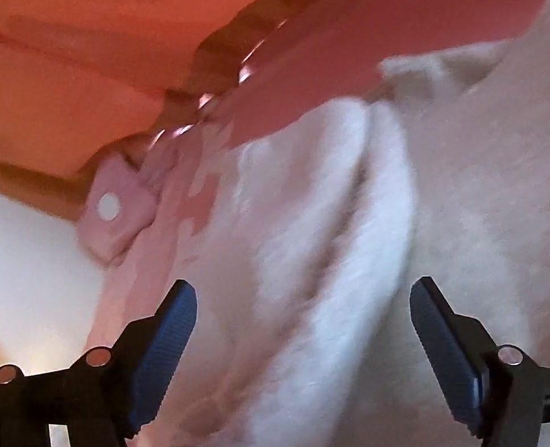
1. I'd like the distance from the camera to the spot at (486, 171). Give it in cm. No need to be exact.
16
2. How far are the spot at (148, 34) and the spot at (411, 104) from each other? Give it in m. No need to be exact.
0.33
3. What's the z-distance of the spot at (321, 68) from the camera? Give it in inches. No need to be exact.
12
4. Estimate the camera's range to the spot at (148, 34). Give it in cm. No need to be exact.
36
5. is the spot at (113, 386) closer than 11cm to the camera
yep
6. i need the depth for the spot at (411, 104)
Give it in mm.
211
